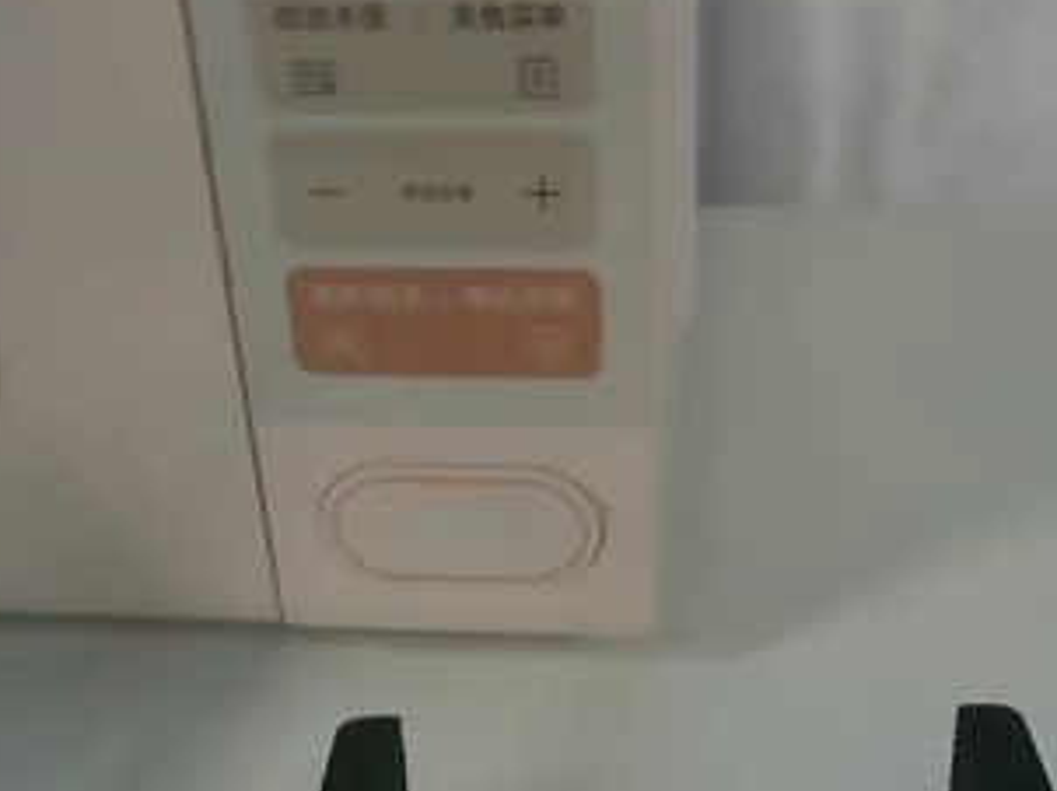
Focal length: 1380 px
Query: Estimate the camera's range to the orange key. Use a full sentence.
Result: The estimated depth of the orange key from the camera is 25.5 centimeters.
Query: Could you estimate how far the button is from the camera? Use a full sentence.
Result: From where the picture was taken, the button is about 27.7 centimeters away.
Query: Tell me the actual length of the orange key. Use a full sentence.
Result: The longest side of the orange key is approximately 5.8 centimeters.
